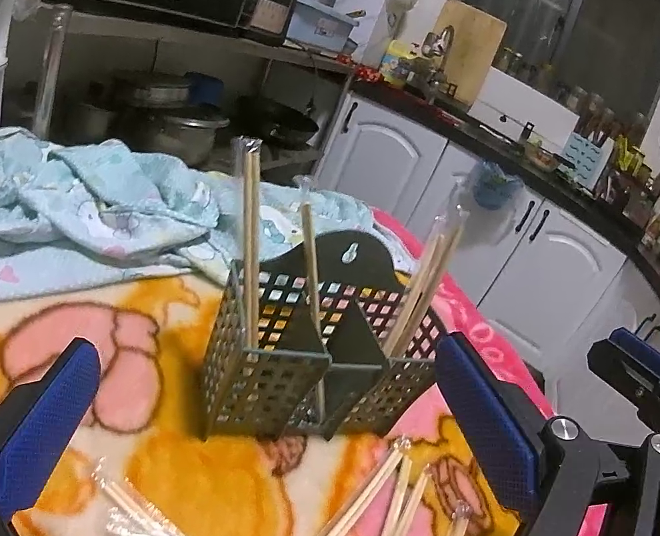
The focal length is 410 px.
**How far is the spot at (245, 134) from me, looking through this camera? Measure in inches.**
52.7 in

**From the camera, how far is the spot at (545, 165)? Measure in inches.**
61.2 in

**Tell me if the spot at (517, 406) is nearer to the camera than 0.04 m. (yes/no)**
no

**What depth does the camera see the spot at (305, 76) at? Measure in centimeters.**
151.2 cm

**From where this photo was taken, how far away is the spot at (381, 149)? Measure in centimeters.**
150.4 cm

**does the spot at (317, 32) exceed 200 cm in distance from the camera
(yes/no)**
no

